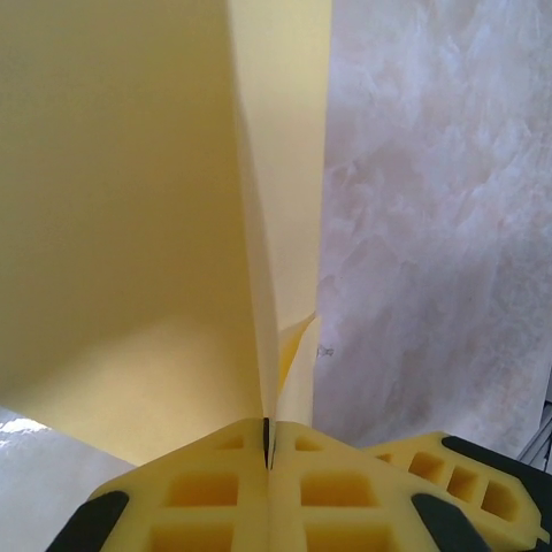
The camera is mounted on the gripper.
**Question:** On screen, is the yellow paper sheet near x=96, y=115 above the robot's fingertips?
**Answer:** yes

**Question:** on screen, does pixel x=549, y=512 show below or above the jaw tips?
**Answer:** below

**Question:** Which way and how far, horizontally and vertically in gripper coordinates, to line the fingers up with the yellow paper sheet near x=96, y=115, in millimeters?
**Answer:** 38mm left, then 61mm up

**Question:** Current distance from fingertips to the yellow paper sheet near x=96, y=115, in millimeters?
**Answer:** approx 80mm

